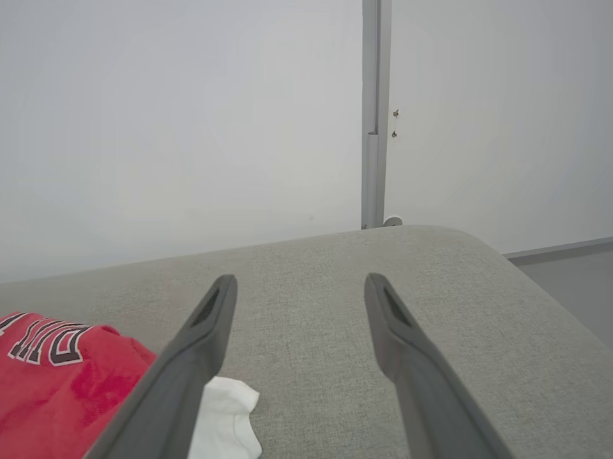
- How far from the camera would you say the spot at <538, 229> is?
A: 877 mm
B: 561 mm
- A
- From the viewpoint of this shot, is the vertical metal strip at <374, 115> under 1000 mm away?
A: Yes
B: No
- A
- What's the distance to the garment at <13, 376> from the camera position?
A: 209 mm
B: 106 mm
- A
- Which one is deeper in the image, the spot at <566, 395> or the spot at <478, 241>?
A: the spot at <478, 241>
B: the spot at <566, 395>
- A
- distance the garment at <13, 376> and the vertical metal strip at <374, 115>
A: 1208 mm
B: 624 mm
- B
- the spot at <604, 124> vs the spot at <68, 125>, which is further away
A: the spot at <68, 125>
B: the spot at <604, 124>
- B
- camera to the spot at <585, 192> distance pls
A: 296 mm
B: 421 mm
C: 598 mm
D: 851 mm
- D
